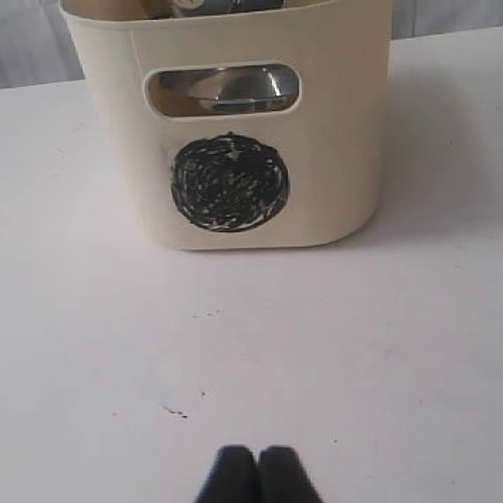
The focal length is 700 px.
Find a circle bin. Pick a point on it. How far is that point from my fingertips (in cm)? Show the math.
Where the fingertips would meet: pixel (256, 497), depth ≈ 12.0 cm
Circle bin: pixel (241, 120), depth ≈ 36.3 cm
Ahead = object depth − fingertip depth = 36.3 − 12.0 = 24.3 cm
Right of the fingertips ≈ -0.4 cm
Down from the fingertips ≈ -13.0 cm
Straight-line distance = √(ahead² + right² + down²) = √(24.3² + (-0.4)² + (-13.0)²) = 27.6 cm
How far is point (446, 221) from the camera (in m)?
0.433
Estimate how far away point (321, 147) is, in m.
0.374
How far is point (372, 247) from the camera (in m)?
0.422
